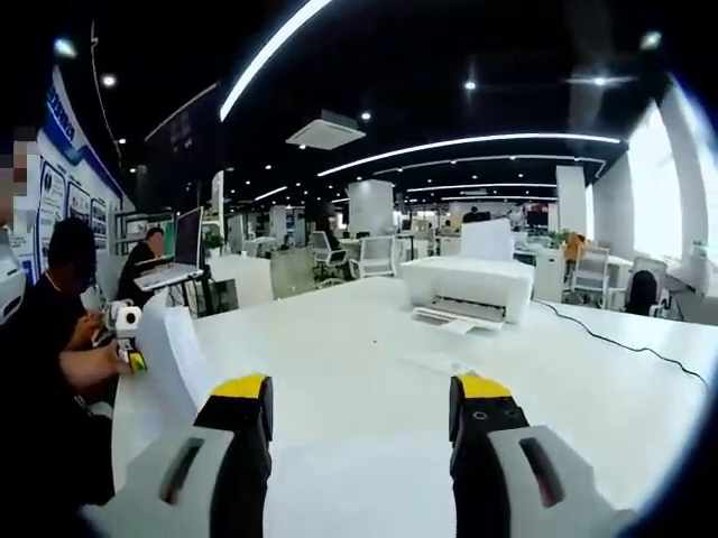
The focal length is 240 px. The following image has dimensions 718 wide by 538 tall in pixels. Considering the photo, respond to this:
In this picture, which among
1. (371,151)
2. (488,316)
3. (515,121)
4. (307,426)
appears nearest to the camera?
(307,426)

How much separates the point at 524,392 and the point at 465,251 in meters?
0.668

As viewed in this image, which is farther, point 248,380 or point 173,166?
point 173,166

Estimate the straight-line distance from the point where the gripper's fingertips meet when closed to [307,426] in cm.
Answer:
23.7

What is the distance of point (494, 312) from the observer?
24.21 inches

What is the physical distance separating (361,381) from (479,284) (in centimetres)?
43.0

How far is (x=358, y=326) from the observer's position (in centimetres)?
63.6

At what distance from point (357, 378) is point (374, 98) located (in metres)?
3.296

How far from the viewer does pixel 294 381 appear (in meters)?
0.387

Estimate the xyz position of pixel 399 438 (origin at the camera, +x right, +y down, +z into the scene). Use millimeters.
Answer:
(52, 220, 251)

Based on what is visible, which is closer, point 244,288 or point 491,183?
point 244,288

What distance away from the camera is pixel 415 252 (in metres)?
4.200

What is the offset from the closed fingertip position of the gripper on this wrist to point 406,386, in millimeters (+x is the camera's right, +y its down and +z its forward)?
(69, 142, 242)

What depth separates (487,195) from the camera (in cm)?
498.6

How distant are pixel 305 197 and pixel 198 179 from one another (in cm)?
500.1

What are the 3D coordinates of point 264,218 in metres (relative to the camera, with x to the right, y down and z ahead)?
(-2.356, -1.330, 5.365)

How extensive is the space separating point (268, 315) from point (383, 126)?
3.753 metres

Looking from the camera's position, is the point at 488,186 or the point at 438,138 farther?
the point at 488,186

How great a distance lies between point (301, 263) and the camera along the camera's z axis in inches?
212.01

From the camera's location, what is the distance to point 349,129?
3.001m

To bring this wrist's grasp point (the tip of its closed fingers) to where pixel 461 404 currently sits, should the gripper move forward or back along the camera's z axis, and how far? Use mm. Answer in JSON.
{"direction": "back", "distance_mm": 49}

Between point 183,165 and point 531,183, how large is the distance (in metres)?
6.477

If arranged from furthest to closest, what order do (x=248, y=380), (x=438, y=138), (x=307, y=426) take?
(x=438, y=138)
(x=307, y=426)
(x=248, y=380)

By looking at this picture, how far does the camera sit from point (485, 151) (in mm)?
4138

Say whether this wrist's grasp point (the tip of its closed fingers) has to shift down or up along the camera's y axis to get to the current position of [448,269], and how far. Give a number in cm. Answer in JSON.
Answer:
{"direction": "up", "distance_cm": 6.3}

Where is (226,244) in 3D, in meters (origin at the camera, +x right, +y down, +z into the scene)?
(-2.026, -0.411, 3.148)

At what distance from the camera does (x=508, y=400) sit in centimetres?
7.2
